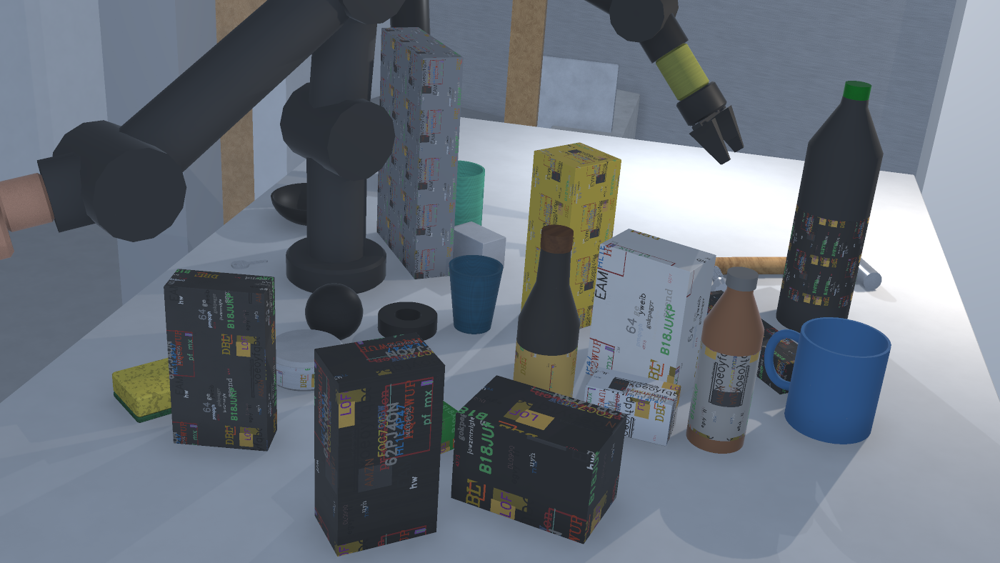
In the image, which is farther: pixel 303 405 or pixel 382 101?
pixel 382 101

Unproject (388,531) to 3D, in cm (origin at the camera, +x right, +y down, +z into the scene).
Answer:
(-9.6, 21.5, 96.7)

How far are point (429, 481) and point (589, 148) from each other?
530mm

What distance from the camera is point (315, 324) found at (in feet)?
4.189

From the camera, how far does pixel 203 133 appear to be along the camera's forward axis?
118.1 cm

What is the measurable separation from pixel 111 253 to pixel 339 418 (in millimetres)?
2674

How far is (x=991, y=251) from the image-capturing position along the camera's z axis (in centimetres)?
269.3

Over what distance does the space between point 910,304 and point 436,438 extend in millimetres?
834

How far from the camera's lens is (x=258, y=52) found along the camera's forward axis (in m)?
1.215

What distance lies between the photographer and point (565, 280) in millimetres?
1054

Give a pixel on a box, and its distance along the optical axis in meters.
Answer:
[478, 241], 1.492 meters

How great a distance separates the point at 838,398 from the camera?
3.783 ft

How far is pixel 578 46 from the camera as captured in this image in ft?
15.307

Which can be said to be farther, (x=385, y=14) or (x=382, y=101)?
(x=382, y=101)

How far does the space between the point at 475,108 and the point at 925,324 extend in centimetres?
372.2

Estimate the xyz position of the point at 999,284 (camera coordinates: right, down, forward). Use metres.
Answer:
(1.211, 0.008, 2.721)

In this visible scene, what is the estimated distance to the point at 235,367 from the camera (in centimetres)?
105.4
